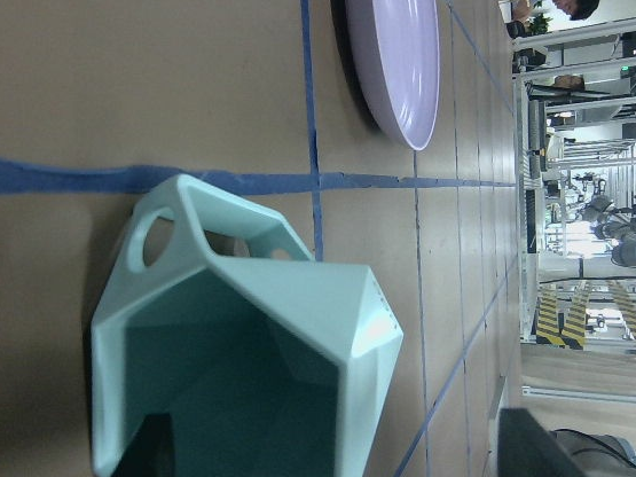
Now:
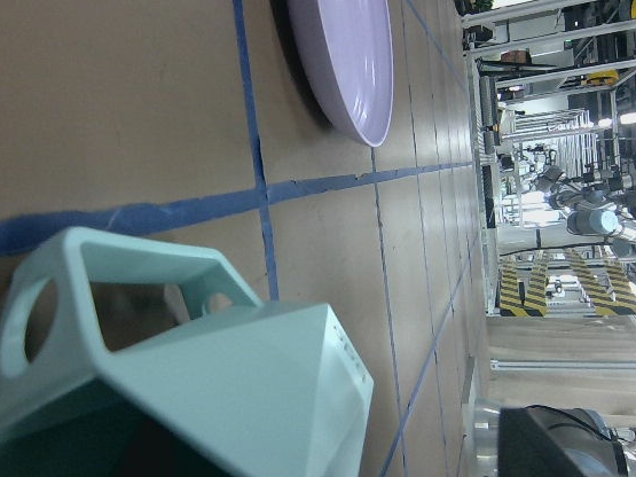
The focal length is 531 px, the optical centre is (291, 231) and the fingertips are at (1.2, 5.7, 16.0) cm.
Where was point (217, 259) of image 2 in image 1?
[280, 221]
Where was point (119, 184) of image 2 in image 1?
[208, 152]
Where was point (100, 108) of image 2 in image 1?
[196, 90]
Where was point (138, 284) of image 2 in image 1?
[217, 234]
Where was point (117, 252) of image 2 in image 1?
[210, 200]
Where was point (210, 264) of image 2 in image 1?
[275, 223]
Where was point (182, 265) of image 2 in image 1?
[254, 220]
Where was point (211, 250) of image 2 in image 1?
[276, 212]
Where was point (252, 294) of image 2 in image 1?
[308, 252]
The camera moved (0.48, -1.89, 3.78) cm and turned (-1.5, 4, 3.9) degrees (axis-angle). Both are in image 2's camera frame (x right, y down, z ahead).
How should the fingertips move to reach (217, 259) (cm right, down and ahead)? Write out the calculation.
Match in image 1: (280, 221)
Lens distortion: small
With the camera's turn undone = (280, 221) rotated by (1.5, -4, -3.9) degrees = (242, 209)
Disparity in y = 209 − 259 = -50 px
Pixels from centre = 209 − 231 = -22 px
Depth = (focal length × move down − pixels from centre × move ahead) / disparity = (531 × (-1.89) − (-22) × 3.78) / (-50) = (-1003.59 − (-83.16)) / (-50) = -920.43 / (-50) = 18.4 cm
Right of the camera = (x − centre x) × depth / focal length = (217 − 291) × 18.4 / 531 = -2.6 cm
Down from the camera = (y − centre y) × depth / focal length = (259 − 231) × 18.4 / 531 = 1.0 cm
From the fingertips = (right, down, depth) − fingertips = (-2.6, 1.0, 18.4) − (1.2, 5.7, 16.0) = (-3.8, -4.7, 2.4) cm
Between the fingers? no
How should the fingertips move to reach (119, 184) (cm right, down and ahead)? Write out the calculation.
Match in image 1: (208, 152)
Lens distortion: small
With the camera's turn undone = (208, 152) rotated by (1.5, -4, -3.9) degrees = (163, 144)
Disparity in x = 163 − 119 = 44 px
Pixels from centre = 163 − 291 = -128 px
Depth = (focal length × move right − pixels from centre × move ahead) / disparity = (531 × 0.48 − (-128) × 3.78) / 44 = (254.88 − (-483.84)) / 44 = 738.72 / 44 = 16.8 cm
Right of the camera = (x − centre x) × depth / focal length = (119 − 291) × 16.8 / 531 = -5.4 cm
Down from the camera = (y − centre y) × depth / focal length = (184 − 231) × 16.8 / 531 = -1.5 cm
From the fingertips = (right, down, depth) − fingertips = (-5.4, -1.5, 16.8) − (1.2, 5.7, 16.0) = (-6.6, -7.2, 0.8) cm
Between the fingers? no
